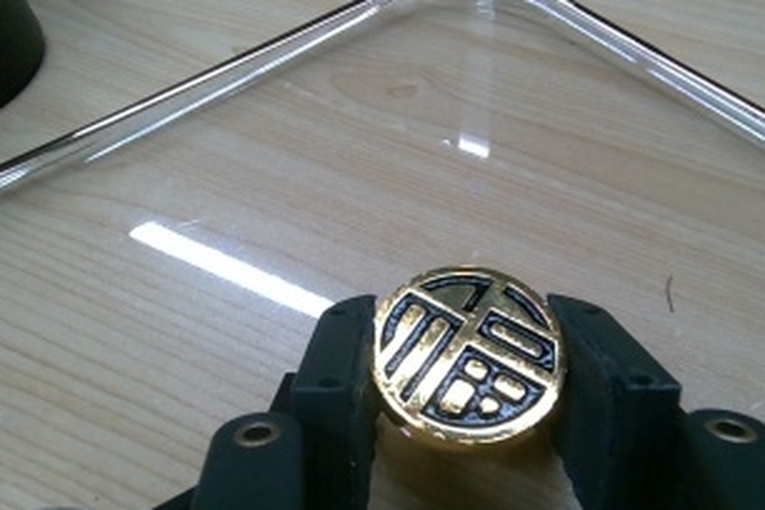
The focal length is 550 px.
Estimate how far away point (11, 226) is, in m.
0.14
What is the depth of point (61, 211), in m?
0.14
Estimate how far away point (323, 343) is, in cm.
8.0
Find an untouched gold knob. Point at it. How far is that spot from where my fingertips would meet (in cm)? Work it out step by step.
Where the fingertips would meet: at (454, 331), depth ~ 11.2 cm
Untouched gold knob: at (468, 361), depth ~ 7.9 cm
Ahead = object depth - fingertip depth = 7.9 - 11.2 = -3.3 cm
Right of the fingertips ~ -0.1 cm
Down from the fingertips ~ 0.2 cm
Total distance = sqrt(ahead**2 + right**2 + down**2) = sqrt((-3.3)**2 + (-0.1)**2 + 0.2**2) = 3.3 cm
